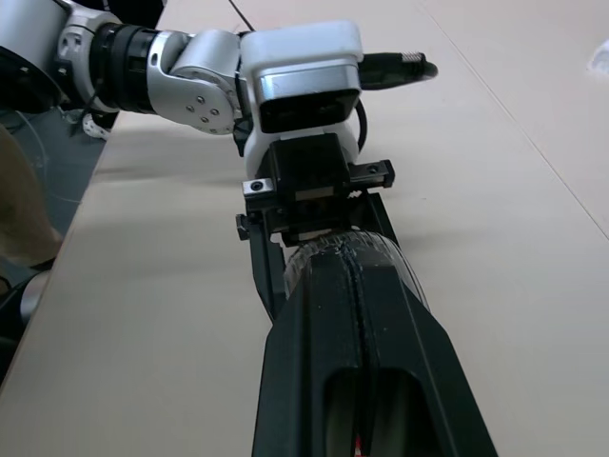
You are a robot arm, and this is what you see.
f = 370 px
Query: How far from the camera would you say the spot at (x=451, y=45) is in cm?
Result: Around 46.6 cm
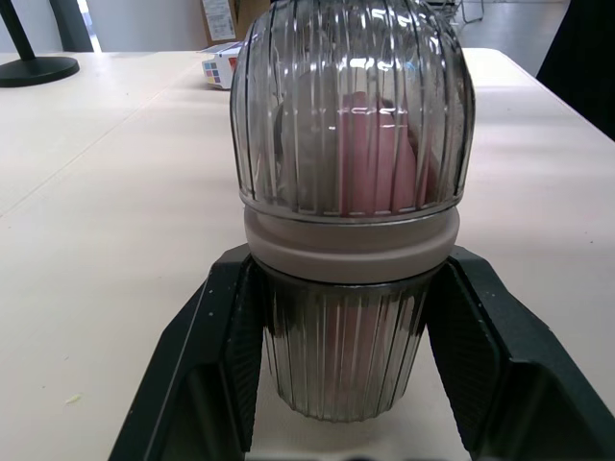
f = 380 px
Query: How far from the camera would you say the spot at (x=304, y=352) is in cm?
Result: Around 8.6 cm
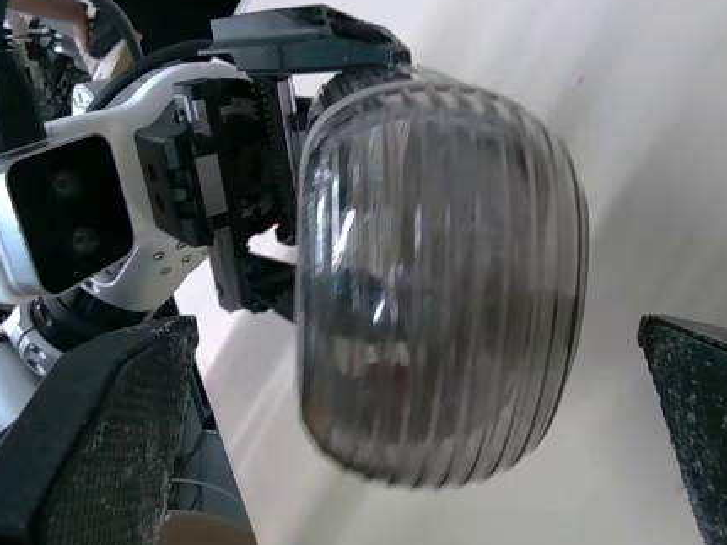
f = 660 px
Query: How far from the camera would you say the spot at (x=235, y=171) is in cm?
Result: Around 21.8 cm
